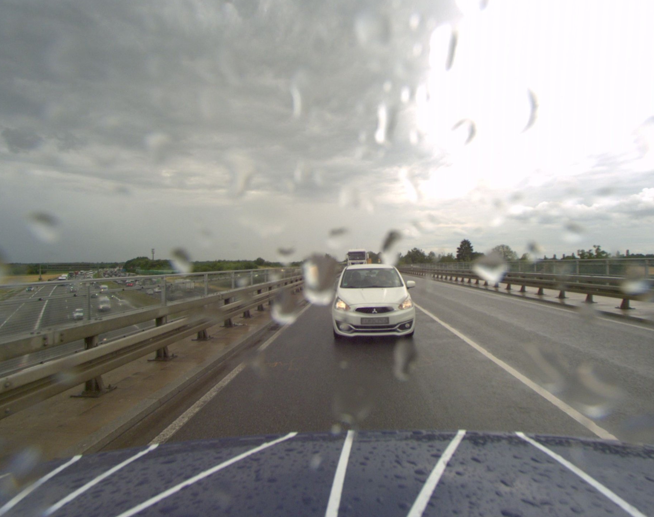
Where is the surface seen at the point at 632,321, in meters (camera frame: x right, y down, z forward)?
(7.20, 1.47, 7.11)

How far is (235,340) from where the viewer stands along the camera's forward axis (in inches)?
277

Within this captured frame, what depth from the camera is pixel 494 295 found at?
1391 centimetres

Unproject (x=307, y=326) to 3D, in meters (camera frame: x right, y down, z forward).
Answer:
(-0.47, 1.81, 8.78)

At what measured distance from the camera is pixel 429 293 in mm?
15854

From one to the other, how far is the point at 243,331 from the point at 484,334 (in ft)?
18.2

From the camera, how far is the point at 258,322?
9.13 metres

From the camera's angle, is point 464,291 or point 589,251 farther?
point 589,251

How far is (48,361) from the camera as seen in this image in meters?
3.36

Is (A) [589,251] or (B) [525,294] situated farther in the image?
(A) [589,251]

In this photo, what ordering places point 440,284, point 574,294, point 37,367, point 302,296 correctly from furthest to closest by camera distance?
point 440,284 → point 302,296 → point 574,294 → point 37,367

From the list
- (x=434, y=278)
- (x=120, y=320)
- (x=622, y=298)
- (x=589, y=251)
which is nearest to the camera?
(x=120, y=320)

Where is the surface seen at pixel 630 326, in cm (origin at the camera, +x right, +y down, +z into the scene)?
(697, 155, 695)

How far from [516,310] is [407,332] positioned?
543 centimetres

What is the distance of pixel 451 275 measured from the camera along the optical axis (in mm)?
23090

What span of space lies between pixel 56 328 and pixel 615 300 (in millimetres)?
11741

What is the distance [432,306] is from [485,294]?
449 cm

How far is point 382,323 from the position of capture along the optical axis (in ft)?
20.7

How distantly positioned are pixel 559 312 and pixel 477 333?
12.8 ft

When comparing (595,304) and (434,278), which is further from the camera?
(434,278)

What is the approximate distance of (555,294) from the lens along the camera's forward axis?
12694 millimetres

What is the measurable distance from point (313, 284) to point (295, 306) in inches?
446

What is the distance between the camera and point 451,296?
14.2m
